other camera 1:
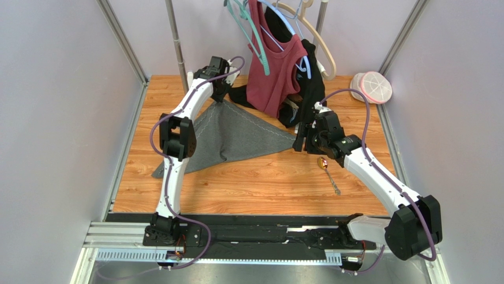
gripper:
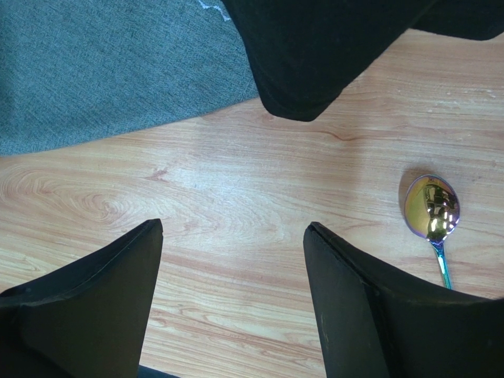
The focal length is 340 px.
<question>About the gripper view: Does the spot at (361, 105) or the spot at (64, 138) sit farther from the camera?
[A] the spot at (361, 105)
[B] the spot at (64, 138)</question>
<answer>B</answer>
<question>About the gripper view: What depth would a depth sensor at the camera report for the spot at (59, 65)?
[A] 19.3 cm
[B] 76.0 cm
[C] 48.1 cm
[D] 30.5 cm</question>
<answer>D</answer>
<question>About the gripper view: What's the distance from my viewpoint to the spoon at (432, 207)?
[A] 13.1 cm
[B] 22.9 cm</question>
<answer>B</answer>
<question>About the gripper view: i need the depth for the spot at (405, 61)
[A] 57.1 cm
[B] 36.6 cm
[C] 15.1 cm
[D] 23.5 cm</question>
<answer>D</answer>
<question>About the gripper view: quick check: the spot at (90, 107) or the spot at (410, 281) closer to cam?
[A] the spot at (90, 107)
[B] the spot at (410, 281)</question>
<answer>B</answer>
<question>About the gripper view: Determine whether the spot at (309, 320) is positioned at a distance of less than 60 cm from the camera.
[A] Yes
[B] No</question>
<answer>A</answer>
